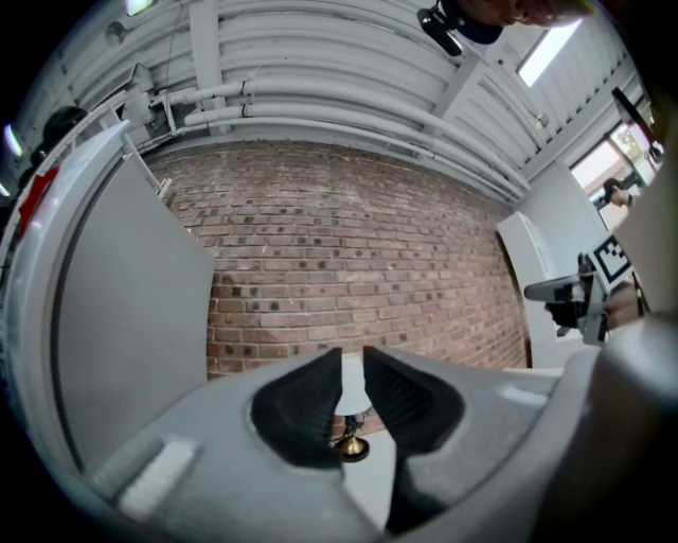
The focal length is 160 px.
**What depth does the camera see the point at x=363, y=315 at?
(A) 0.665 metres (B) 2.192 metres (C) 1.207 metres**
A

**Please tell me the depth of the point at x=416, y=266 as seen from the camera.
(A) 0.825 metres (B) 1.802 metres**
A

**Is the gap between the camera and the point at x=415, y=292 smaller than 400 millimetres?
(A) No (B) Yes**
A

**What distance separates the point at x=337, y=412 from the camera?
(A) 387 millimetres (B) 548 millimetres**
A

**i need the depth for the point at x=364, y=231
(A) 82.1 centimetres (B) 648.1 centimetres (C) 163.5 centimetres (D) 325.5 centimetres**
A

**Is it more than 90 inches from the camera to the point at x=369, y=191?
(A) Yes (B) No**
B

